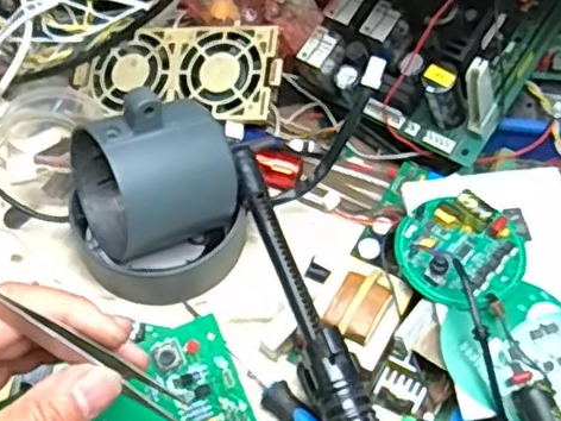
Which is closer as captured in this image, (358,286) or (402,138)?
(358,286)

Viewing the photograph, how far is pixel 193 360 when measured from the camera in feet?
1.155

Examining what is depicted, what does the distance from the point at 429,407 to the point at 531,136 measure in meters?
0.193

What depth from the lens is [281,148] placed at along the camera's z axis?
518mm

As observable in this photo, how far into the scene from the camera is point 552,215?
0.450 meters

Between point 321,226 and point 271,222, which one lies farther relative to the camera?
point 321,226

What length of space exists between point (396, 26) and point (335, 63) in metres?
0.044

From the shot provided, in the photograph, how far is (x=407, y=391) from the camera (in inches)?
16.36

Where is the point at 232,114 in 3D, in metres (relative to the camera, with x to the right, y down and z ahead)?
(-0.031, -0.062, 0.488)

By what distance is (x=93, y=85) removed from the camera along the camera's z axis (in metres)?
0.521

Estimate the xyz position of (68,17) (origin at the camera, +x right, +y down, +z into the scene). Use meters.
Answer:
(-0.150, -0.137, 0.529)

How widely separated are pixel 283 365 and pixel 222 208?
0.100 metres

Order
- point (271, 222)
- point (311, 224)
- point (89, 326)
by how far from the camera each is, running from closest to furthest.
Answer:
point (89, 326)
point (271, 222)
point (311, 224)

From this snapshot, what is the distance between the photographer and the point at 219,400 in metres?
0.350

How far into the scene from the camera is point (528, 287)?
42.1 cm

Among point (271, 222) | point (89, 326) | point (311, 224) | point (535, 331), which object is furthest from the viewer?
point (311, 224)

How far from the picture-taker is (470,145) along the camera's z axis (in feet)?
1.567

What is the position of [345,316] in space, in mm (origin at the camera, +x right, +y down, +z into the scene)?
(36, 59, 423)

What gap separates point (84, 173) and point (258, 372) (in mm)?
158

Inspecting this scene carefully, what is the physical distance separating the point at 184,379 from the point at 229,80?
0.721 feet

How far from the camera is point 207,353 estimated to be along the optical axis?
353 millimetres

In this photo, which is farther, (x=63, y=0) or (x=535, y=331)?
(x=63, y=0)

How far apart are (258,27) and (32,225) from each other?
199mm
